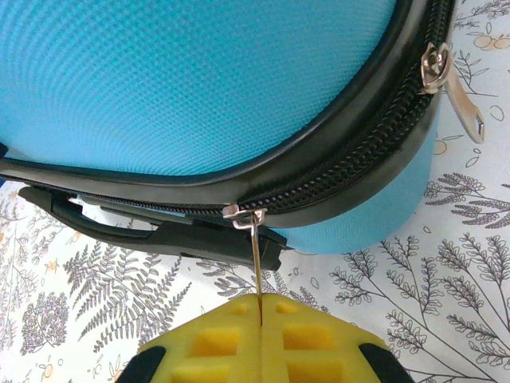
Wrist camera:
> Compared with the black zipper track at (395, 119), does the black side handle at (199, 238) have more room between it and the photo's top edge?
Yes.
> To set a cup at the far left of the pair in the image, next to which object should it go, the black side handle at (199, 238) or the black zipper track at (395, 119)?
The black side handle.
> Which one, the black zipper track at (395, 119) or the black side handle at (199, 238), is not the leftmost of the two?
The black zipper track.
